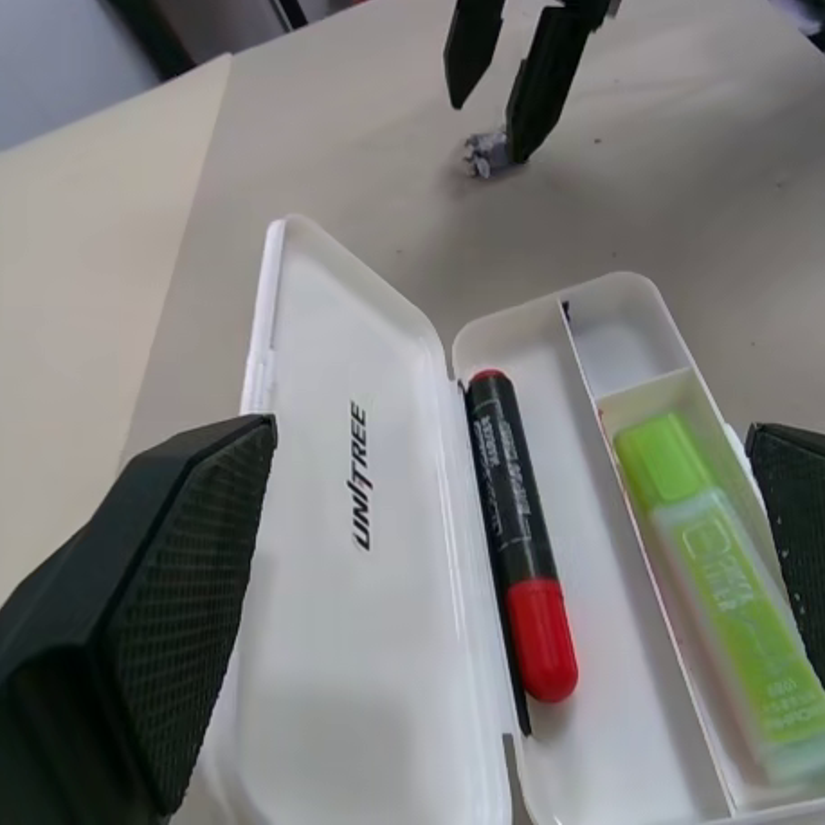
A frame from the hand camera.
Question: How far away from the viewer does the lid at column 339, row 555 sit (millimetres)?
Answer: roughly 164 mm

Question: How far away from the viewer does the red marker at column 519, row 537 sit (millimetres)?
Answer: roughly 216 mm

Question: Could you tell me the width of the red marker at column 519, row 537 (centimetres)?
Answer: roughly 1.8 cm

